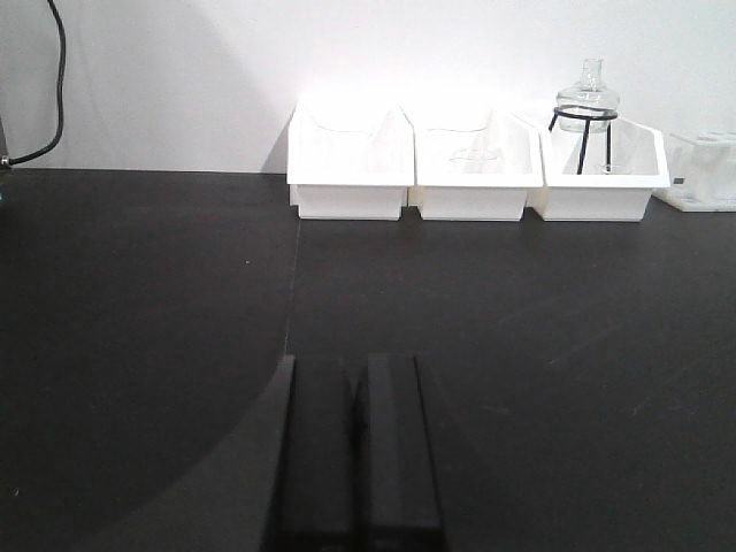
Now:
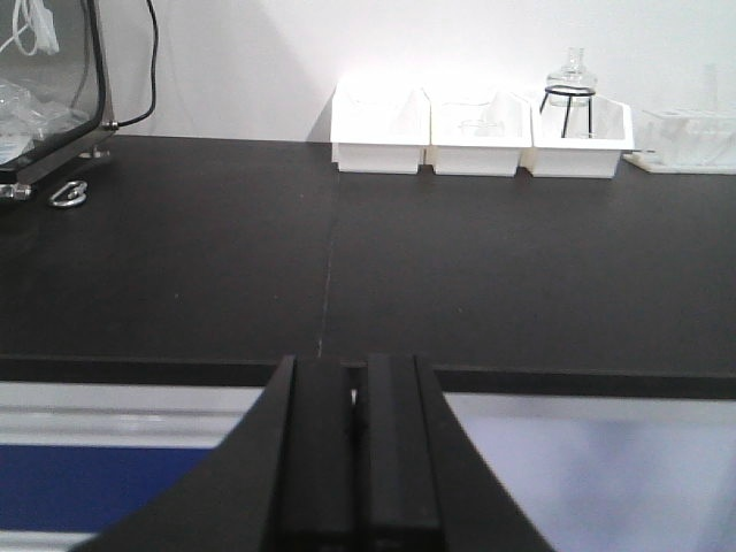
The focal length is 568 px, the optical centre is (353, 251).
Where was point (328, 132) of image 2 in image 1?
[287, 161]
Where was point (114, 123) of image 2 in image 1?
[4, 160]
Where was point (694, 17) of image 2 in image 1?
[725, 21]
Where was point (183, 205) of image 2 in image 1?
[78, 284]
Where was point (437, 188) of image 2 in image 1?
[424, 239]
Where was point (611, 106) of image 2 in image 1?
[637, 131]
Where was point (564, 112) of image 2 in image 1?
[578, 139]
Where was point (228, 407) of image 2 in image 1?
out of view
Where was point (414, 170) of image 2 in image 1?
[395, 216]
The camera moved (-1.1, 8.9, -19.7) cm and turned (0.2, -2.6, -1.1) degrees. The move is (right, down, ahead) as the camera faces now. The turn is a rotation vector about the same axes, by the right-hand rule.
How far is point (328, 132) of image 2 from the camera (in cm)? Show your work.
In image 1: (287, 161)
Lens distortion: small
With the camera's turn undone = (287, 161) rotated by (-0.2, 2.6, 1.1) degrees = (315, 162)
Shift in y = 162 - 132 = 30 px
Pixels from centre = 162 - 251 = -89 px
Depth = (focal length * move down - pixels from centre * move ahead) / shift = (568 * 8.9 - (-89) * (-19.7)) / 30 = (5055.2 - 1753.3) / 30 = 3301.9 / 30 = 110.1 cm
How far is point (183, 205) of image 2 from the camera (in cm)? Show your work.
In image 1: (78, 284)
Lens distortion: small
With the camera's turn undone = (78, 284) rotated by (-0.2, 2.6, 1.1) degrees = (109, 280)
Shift in y = 280 - 205 = 75 px
Pixels from centre = 280 - 251 = 29 px
Depth = (focal length * move down - pixels from centre * move ahead) / shift = (568 * 8.9 - 29 * (-19.7)) / 75 = (5055.2 - (-571.3)) / 75 = 5626.5 / 75 = 75.0 cm
